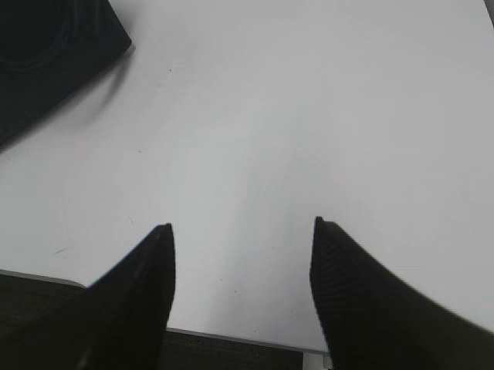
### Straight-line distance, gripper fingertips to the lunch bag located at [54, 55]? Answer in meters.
0.343

